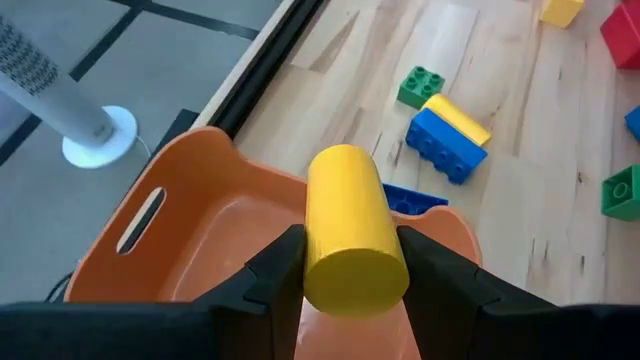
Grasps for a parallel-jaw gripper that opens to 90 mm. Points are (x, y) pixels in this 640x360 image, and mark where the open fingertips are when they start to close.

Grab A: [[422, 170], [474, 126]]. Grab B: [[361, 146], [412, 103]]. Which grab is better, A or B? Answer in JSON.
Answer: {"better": "A", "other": "misses"}

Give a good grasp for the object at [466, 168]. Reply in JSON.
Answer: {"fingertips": [[412, 113], [487, 169]]}

